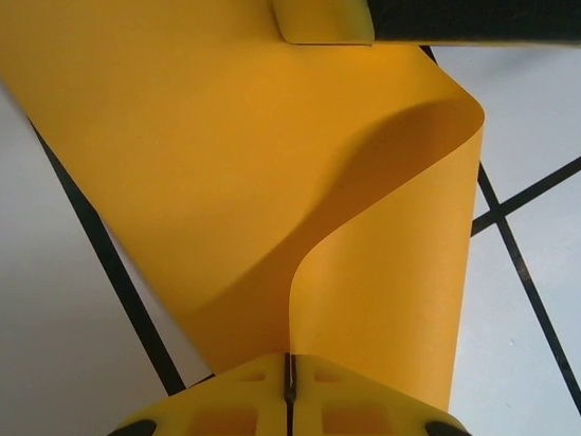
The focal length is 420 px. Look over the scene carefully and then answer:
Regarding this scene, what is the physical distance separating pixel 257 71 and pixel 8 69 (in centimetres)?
5.4

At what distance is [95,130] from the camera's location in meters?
0.091

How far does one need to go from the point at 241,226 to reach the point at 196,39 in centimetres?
4.6

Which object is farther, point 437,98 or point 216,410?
point 437,98

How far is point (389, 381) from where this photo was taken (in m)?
0.102

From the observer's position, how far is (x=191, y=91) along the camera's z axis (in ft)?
0.319

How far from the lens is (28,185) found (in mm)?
87

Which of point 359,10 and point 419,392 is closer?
point 359,10

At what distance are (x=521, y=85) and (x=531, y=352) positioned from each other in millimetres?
81

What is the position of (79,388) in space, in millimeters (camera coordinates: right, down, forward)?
(-44, 36, 87)

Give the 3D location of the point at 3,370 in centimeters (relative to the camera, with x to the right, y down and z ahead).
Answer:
(-5.8, 3.1, 8.3)

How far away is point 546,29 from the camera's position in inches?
2.37

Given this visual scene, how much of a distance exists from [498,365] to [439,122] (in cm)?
7.1

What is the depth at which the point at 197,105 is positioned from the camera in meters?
0.097

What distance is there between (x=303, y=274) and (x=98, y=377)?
0.050 metres

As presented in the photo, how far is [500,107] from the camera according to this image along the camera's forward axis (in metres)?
0.127

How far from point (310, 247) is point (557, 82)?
101 millimetres

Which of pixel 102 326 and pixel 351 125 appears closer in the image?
pixel 102 326

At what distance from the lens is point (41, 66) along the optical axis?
0.291ft

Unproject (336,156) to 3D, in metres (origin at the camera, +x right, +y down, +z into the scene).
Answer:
(0.012, -0.016, 0.107)

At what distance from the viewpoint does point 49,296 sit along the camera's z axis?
3.39 inches
